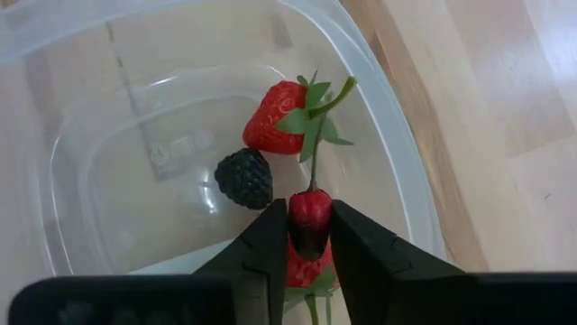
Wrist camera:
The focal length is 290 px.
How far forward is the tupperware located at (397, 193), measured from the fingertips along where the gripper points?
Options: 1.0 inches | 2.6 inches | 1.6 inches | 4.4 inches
1.6 inches
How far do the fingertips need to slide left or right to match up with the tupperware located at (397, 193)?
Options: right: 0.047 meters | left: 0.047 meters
right: 0.047 meters
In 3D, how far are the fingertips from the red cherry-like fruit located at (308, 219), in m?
0.017 meters.
